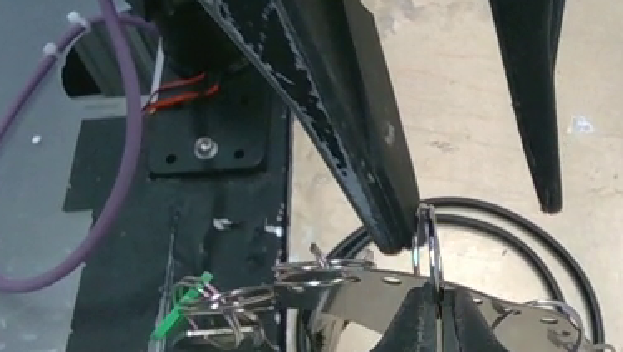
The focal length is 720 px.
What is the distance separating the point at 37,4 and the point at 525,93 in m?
0.496

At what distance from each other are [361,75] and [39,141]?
0.389m

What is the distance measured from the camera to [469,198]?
416mm

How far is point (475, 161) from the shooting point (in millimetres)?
428

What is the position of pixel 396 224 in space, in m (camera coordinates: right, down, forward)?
(0.017, 0.010, 0.140)

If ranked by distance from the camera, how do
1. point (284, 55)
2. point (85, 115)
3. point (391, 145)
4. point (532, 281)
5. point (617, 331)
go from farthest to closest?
1. point (85, 115)
2. point (532, 281)
3. point (617, 331)
4. point (391, 145)
5. point (284, 55)

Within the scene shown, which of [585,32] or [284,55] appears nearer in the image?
[284,55]

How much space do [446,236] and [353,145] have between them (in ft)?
0.946

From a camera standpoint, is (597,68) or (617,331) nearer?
(617,331)

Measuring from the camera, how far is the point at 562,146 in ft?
1.385

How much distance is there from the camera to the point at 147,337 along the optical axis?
39.8cm

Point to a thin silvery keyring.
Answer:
(427, 241)

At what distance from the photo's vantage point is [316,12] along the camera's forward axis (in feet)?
0.394

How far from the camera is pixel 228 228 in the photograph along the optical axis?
42.9 cm

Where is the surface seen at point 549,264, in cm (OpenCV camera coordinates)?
(13.1, 5.0, 38.5)

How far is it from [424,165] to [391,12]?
0.130 m

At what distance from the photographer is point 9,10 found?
1.794 ft

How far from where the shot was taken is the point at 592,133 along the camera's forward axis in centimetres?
42.3
